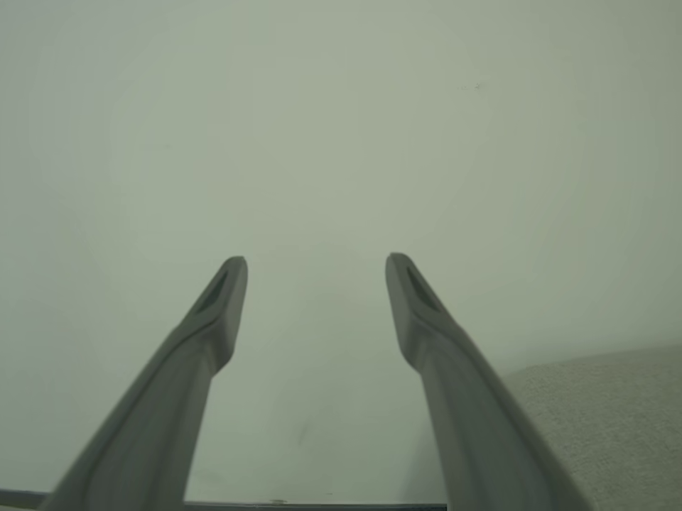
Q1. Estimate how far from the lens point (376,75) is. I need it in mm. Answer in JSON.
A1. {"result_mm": 303}

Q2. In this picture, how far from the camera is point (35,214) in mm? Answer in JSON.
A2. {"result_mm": 363}

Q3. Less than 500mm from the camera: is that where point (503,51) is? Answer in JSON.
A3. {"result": true}

